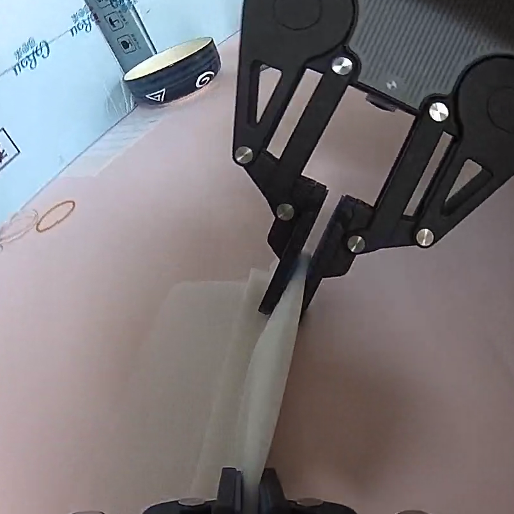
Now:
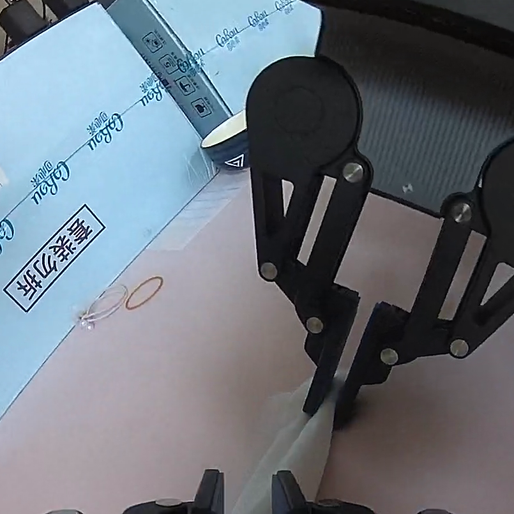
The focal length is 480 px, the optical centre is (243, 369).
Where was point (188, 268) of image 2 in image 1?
[102, 192]
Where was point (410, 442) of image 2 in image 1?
[329, 346]
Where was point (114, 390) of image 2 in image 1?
[24, 307]
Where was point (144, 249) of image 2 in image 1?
[56, 176]
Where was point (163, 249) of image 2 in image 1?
[76, 176]
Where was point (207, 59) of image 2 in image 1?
out of view
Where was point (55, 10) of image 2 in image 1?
out of view
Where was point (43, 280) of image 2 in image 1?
out of view
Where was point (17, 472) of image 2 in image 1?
out of view
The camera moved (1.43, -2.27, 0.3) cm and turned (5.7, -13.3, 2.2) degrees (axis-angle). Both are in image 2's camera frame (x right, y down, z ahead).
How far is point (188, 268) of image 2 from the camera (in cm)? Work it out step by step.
Same point in image 1: (102, 192)
Lens distortion: too large to triangulate
Depth by eye ≈ 42.7 cm
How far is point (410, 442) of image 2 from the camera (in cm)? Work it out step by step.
Same point in image 1: (329, 346)
Lens distortion: too large to triangulate
Depth by eye ≈ 19.0 cm
